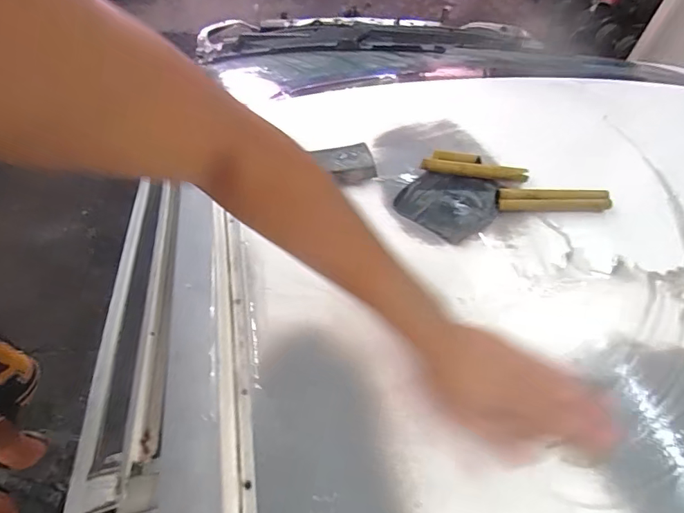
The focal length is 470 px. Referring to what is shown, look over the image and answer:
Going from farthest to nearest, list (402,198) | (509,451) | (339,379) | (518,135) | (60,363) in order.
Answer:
(60,363) → (518,135) → (402,198) → (339,379) → (509,451)

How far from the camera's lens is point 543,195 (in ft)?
1.90

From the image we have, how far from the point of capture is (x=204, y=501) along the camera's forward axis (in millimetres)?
399

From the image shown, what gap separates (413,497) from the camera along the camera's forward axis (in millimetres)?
384

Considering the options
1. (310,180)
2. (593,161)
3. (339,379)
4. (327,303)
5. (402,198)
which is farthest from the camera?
(593,161)

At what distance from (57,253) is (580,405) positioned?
7.282 ft

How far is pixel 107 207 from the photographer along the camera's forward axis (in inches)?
83.28

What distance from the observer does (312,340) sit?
47.3 centimetres

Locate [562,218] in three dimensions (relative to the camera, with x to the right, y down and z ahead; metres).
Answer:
(0.271, -0.046, 0.573)

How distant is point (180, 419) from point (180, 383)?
3.9 cm

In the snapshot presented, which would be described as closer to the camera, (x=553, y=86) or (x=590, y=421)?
(x=590, y=421)

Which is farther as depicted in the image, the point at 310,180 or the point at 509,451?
the point at 509,451

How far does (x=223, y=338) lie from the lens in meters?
0.48

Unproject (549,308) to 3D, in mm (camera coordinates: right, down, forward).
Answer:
(218, 55, 490)

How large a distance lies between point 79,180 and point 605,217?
2.11 metres

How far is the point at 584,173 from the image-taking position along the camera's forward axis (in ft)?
2.36

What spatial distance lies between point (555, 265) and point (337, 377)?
0.28 meters

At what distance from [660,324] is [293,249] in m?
0.39

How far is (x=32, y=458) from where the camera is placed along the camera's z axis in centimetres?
102.9

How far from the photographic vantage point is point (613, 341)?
466mm

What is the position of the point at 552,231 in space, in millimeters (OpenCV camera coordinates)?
(254, -30, 562)

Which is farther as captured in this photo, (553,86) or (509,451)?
(553,86)
